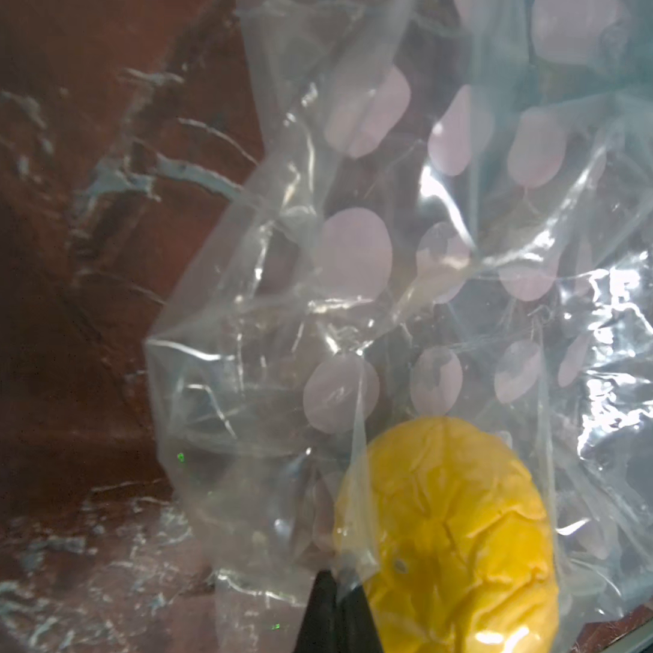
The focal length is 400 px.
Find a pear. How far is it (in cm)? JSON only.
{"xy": [452, 559], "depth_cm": 10.0}
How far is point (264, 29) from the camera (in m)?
0.098
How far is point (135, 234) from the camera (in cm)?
9.4
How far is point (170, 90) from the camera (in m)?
0.091
